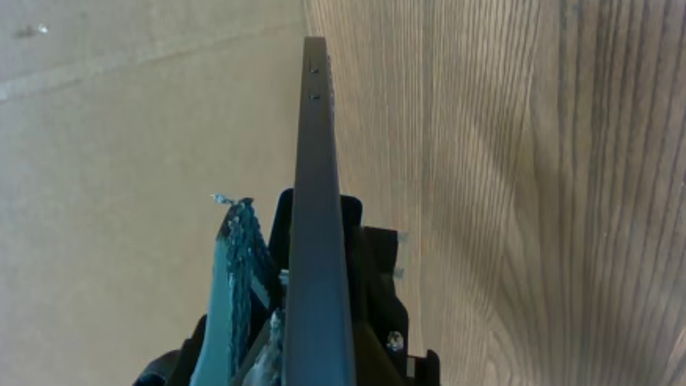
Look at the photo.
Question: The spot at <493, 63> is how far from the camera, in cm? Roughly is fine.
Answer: 32 centimeters

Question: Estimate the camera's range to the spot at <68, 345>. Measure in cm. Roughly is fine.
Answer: 49 centimeters

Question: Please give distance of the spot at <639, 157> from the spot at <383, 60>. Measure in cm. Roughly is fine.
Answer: 21 centimeters

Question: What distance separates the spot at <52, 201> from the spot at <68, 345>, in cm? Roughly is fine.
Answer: 16 centimeters

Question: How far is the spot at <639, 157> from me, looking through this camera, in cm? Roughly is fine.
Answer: 27 centimeters

